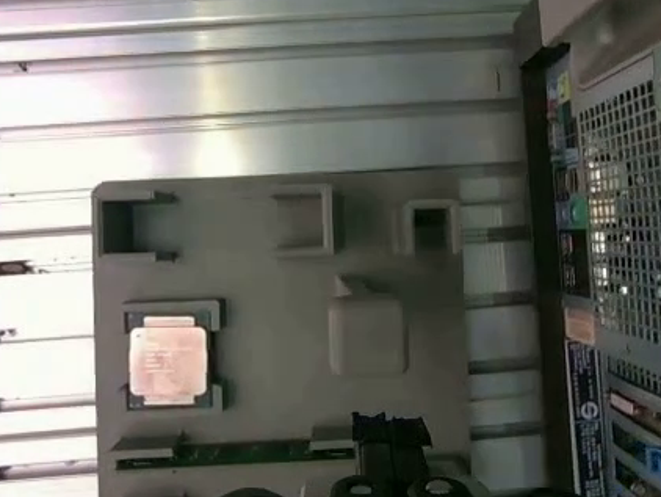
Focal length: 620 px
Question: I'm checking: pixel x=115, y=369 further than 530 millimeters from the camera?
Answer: No.

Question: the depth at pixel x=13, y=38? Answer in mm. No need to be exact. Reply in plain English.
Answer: From the lens, pixel x=13, y=38 is about 370 millimeters away.

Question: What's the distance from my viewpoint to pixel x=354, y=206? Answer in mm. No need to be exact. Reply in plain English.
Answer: The distance from the camera to pixel x=354, y=206 is 369 millimeters.

